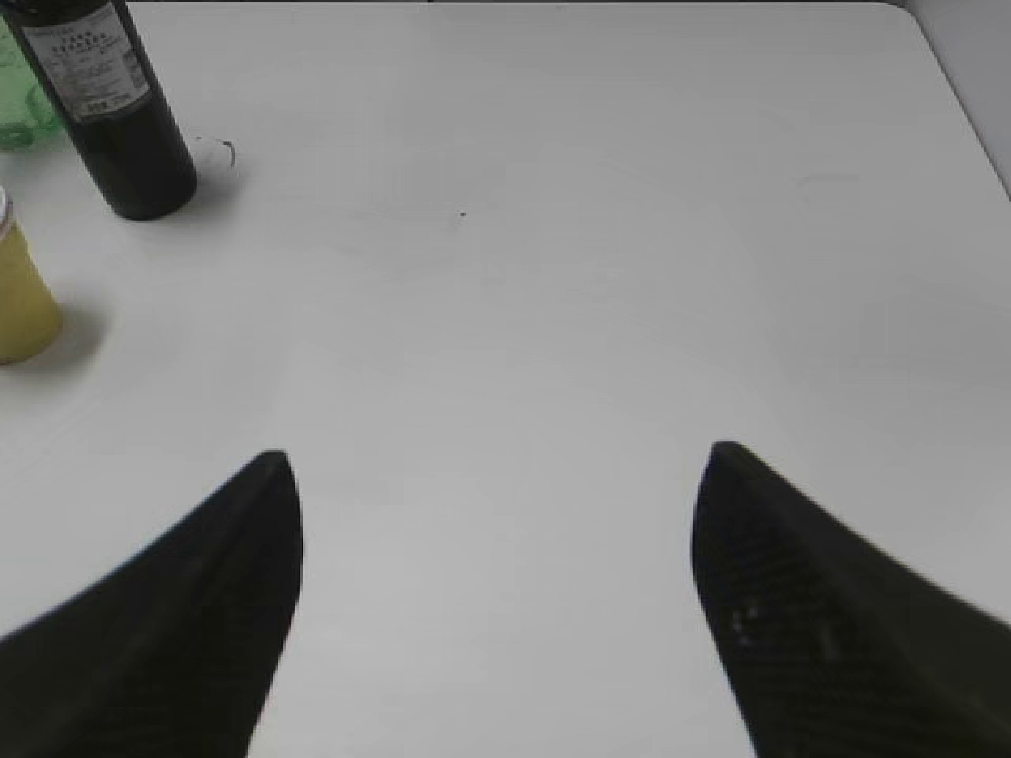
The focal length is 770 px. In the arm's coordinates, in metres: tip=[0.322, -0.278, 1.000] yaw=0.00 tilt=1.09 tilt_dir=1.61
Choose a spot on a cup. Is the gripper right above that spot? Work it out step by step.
Cup: at (19, 291)
Where the gripper would land: below the image
Gap right in the image ≈ -0.255 m
Gap up in the image ≈ 0.221 m
Image right, in the arm's axes = (cos(yaw), sin(yaw)) = (cos(0.00), sin(0.00)) = (1.000, 0.000)
Image up, in the arm's axes = (-sin(yaw), cos(yaw)) = (0.000, 1.000)
Move = gap right × image right + gap up × image up = -0.255 × (1.000, 0.000) + 0.221 × (0.000, 1.000) = (-0.255, 0.221) m
Target = tip + move = (0.322, -0.278) + (-0.255, 0.221) = (0.067, -0.057) m
Distance to move = √((-0.255)² + 0.221²) = 0.337 m
Lined up (within 0.02 m)? 0.337 ≥ 0.02, so no
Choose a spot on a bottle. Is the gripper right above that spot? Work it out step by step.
Bottle: at (111, 103)
Where the gripper would land: below the image
Gap right in the image ≈ -0.219 m
Gap up in the image ≈ 0.323 m
Image right, in the arm's axes = (cos(yaw), sin(yaw)) = (cos(0.00), sin(0.00)) = (1.000, 0.000)
Image up, in the arm's axes = (-sin(yaw), cos(yaw)) = (0.000, 1.000)
Move = gap right × image right + gap up × image up = -0.219 × (1.000, 0.000) + 0.323 × (0.000, 1.000) = (-0.219, 0.323) m
Target = tip + move = (0.322, -0.278) + (-0.219, 0.323) = (0.103, 0.045) m
Distance to move = √((-0.219)² + 0.323²) = 0.390 m
Lined up (within 0.02 m)? 0.390 ≥ 0.02, so no
